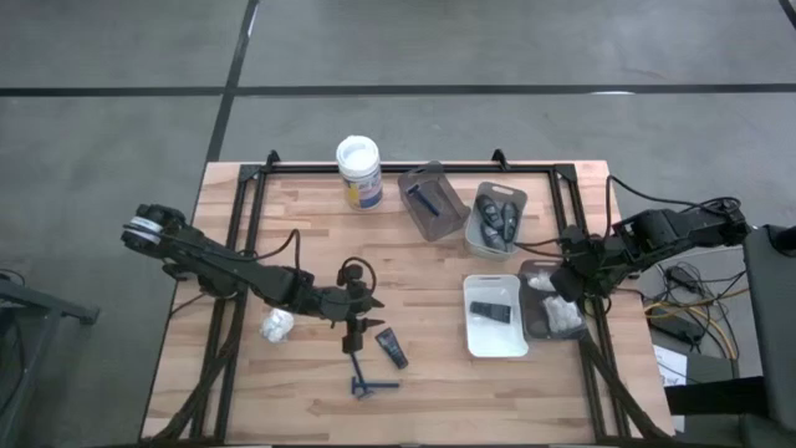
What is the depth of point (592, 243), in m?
0.687
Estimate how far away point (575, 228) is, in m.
0.814
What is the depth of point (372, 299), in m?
0.885
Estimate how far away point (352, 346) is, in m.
0.792
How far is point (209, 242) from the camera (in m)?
0.691
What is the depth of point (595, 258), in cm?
68.5
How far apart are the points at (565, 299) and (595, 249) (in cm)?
14.1
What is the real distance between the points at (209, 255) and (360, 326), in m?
0.326
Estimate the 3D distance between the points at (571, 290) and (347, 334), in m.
0.452
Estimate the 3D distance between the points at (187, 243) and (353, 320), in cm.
35.5
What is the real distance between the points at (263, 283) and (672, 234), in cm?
71.5
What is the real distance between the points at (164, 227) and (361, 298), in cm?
37.8
